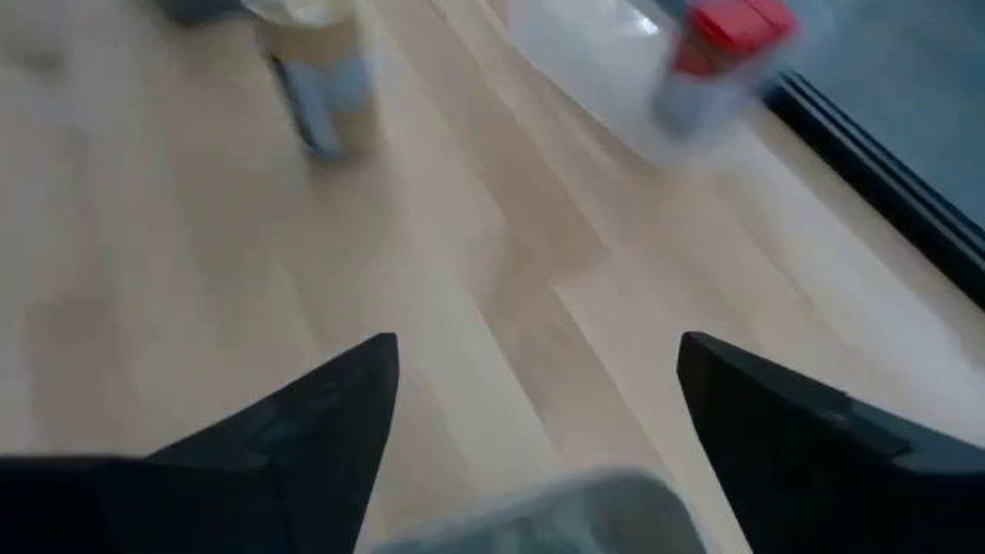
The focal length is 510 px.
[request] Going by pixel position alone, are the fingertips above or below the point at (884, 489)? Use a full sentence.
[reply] In the image, the fingertips are above the point at (884, 489).
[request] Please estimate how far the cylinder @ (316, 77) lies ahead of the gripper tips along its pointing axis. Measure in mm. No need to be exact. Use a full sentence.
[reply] To be level with the cylinder @ (316, 77), the gripper must still advance 203 mm.
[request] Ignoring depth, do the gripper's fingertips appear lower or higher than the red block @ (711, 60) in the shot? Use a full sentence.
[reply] The gripper's fingertips are lower in the shot.
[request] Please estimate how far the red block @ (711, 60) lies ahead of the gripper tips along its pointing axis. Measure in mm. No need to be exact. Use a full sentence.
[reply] To be level with the red block @ (711, 60), the gripper must still advance 248 mm.
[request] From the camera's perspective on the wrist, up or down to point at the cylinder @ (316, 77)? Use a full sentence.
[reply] In the camera picture, the vertical way to aim at the cylinder @ (316, 77) is up.
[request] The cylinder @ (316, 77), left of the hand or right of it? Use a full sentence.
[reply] The lateral correction needed for the cylinder @ (316, 77) is to the left.
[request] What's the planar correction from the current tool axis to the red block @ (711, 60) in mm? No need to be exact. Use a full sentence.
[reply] Centering the claw on the red block @ (711, 60) means moving it 126 mm right and 73 mm up.
